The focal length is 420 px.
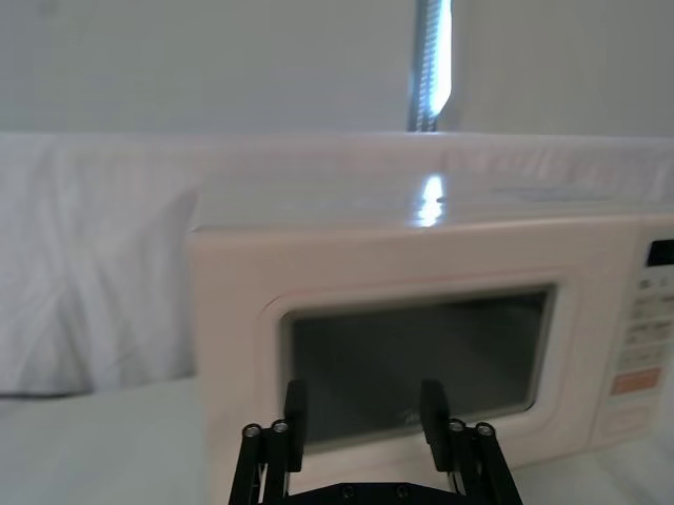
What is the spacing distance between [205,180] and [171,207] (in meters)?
0.057

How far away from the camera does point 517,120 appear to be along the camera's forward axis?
92.7 cm

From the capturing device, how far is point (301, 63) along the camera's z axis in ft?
2.524

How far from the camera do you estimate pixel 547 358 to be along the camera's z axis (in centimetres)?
36.1

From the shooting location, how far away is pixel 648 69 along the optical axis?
3.221 feet

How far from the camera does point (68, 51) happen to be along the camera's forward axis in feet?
2.095

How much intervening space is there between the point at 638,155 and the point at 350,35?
593 millimetres

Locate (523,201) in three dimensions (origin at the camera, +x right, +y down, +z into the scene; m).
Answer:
(0.163, -0.046, 0.370)

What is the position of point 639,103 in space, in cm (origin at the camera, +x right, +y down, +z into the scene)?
(72.7, -36.3, 100.6)

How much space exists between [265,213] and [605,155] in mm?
720

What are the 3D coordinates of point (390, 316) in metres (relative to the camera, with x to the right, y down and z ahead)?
(0.035, 0.046, 0.299)

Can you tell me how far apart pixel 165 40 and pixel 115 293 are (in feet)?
1.418

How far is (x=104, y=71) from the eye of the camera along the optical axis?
663mm

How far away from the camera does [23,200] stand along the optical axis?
0.487m

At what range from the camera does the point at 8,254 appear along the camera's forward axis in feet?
1.627

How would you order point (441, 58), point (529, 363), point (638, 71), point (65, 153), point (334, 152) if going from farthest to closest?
point (638, 71), point (441, 58), point (334, 152), point (65, 153), point (529, 363)

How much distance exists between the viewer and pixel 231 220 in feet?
0.906

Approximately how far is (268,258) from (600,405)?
352 millimetres

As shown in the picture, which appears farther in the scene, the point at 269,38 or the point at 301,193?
the point at 269,38

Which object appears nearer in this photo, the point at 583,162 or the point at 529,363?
the point at 529,363

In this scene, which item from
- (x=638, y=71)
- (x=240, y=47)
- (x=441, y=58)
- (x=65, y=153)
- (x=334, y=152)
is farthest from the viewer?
(x=638, y=71)

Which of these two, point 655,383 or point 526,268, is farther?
point 655,383

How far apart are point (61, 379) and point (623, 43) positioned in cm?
126.6
